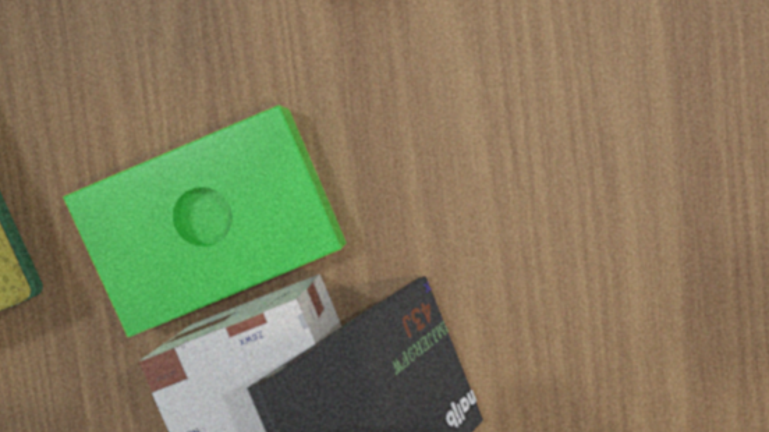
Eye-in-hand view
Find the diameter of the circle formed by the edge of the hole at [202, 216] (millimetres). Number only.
18

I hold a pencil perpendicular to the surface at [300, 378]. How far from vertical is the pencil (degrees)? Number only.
53

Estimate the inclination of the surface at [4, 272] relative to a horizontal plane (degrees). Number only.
90

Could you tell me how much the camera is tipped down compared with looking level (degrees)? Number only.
84

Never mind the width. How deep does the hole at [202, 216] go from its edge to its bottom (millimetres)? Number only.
7

